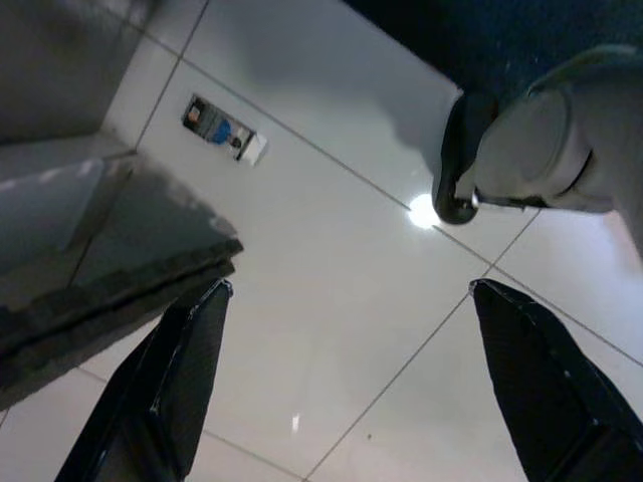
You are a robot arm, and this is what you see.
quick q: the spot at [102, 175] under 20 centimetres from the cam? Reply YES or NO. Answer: NO
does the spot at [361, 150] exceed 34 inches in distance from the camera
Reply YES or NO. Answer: NO
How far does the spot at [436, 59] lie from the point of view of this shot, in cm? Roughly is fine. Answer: 57 centimetres
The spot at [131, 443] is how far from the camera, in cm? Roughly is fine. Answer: 7 centimetres
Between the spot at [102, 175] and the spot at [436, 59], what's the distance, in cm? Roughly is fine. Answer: 48 centimetres
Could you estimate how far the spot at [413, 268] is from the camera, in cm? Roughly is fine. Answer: 67 centimetres
